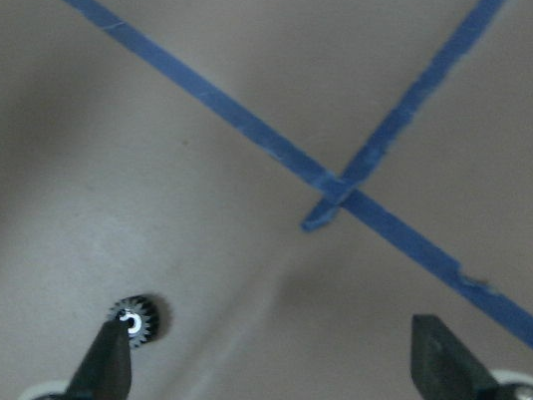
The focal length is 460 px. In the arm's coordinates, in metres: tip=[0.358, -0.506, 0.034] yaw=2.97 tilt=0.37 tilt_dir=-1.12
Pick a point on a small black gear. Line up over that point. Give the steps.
Small black gear: pixel (136, 310)
Where the gripper would land: (281, 313)
Gap right in the image ≈ -0.065 m
Gap up in the image ≈ 0.001 m
Image right, in the arm's axes = (cos(yaw), sin(yaw)) = (cos(2.97), sin(2.97)) = (-0.985, 0.171)
Image up, in the arm's axes = (-sin(yaw), cos(yaw)) = (-0.171, -0.985)
Move = gap right × image right + gap up × image up = -0.065 × (-0.985, 0.171) + 0.001 × (-0.171, -0.985) = (0.064, -0.012) m
Goal = tip + move = (0.358, -0.506) + (0.064, -0.012) = (0.422, -0.518) m
Distance to move = √(0.064² + (-0.012)²) = 0.065 m
Lined up to begin with (within 0.02 m)? 0.065 ≥ 0.02, so no
